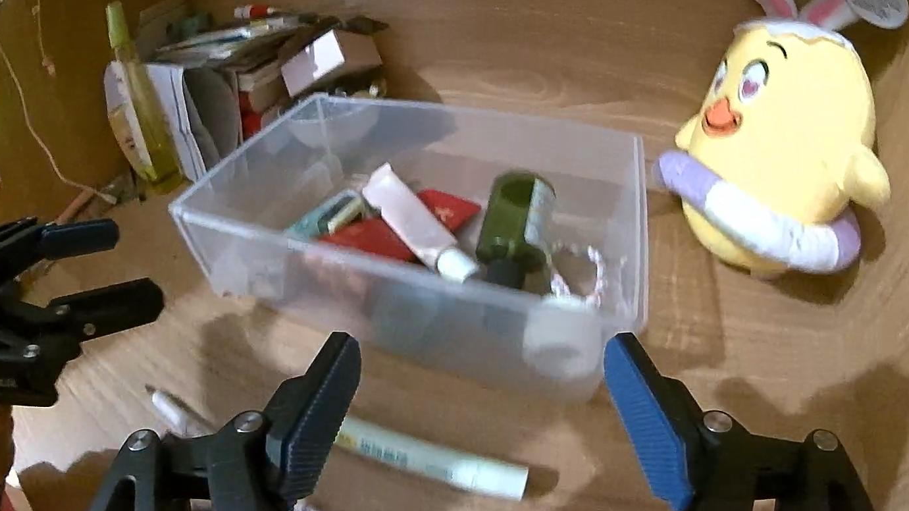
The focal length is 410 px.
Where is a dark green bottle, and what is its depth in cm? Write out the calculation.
Pixel: (518, 217)
Edge pixels: (485, 212), (549, 228)
Size in pixels = √((549 − 485)² + (228 − 212)²) = 66 px
Physical size ≈ 3.9 cm
Distance from the camera = focal length × physical size / size in pixels = 410 × 3.9 / 66 = 24.2 cm
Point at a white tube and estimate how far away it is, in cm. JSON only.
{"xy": [470, 473], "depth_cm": 15.2}
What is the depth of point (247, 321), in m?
0.229
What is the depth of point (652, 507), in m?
0.144
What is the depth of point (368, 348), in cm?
21.8
